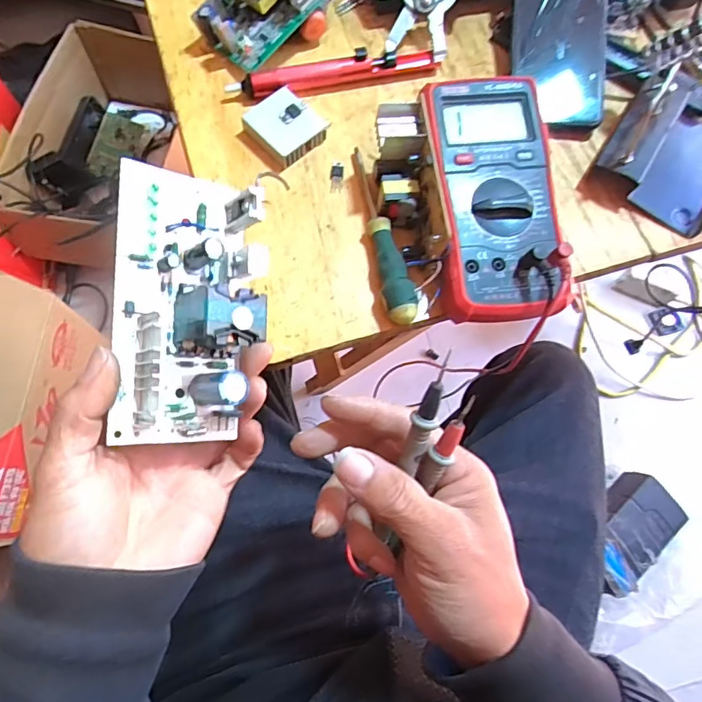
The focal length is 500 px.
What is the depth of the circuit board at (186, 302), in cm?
26.0
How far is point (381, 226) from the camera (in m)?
0.37
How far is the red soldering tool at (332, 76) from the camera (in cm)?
42.5
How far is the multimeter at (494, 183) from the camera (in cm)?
35.5
